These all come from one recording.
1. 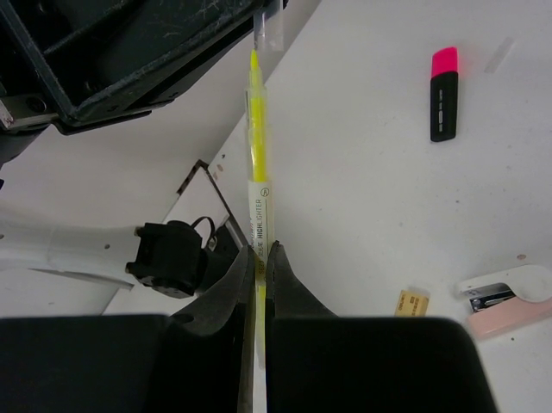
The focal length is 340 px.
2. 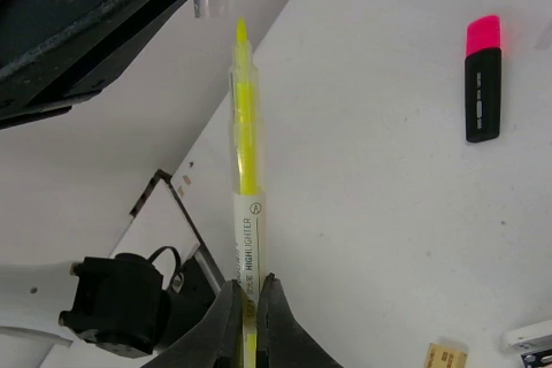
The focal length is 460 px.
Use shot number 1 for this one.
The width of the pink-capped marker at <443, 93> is 26 mm.
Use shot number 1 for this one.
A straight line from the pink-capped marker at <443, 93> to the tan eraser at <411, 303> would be 211 mm long.
